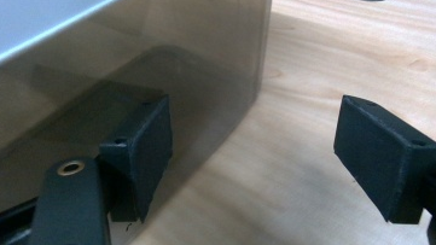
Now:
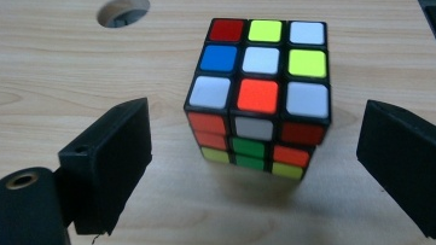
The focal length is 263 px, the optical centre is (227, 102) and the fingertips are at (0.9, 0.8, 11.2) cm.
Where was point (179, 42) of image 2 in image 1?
[432, 23]
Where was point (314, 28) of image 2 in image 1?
out of view
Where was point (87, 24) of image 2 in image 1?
out of view
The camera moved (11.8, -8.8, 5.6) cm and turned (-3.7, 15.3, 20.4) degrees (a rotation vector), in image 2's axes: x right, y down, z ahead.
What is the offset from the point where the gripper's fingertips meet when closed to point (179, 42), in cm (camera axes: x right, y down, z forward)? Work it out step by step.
In image 1: (432, 23)
Lens distortion: small
With the camera's turn undone = (432, 23) rotated by (3.7, -15.3, -20.4) degrees = (305, -32)
Parallax in x = 305 - 179 = 126 px
Pixels from centre = 305 - 227 = 78 px
Depth = (focal length × move right - pixels from centre × move ahead) / parallax = (263 × 11.8 - 78 × 5.6) / 126 = (3103.4 - 436.8) / 126 = 2666.6 / 126 = 21.2 cm
Right of the camera = (x - centre x) × depth / focal length = (179 - 227) × 21.2 / 263 = -3.9 cm
Down from the camera = (y - centre y) × depth / focal length = (42 - 102) × 21.2 / 263 = -4.8 cm
From the fingertips = (right, down, depth) - fingertips = (-3.9, -4.8, 21.2) - (0.9, 0.8, 11.2) = (-4.8, -5.6, 10.0) cm
Would the fingertips close on that exact spot? no
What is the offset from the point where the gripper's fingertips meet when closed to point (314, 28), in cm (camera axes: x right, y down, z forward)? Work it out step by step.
In image 1: out of view, so can't triangulate
Estimated depth ≈ 11.7 cm
Right of the camera = (x - centre x) × depth / focal length = (314 - 227) × 11.7 / 263 = 3.9 cm
Down from the camera = (y - centre y) × depth / focal length = (28 - 102) × 11.7 / 263 = -3.3 cm
From the fingertips = (right, down, depth) - fingertips = (3.9, -3.3, 11.7) - (0.9, 0.8, 11.2) = (3.0, -4.1, 0.5) cm
Would the fingertips close on that exact spot? no
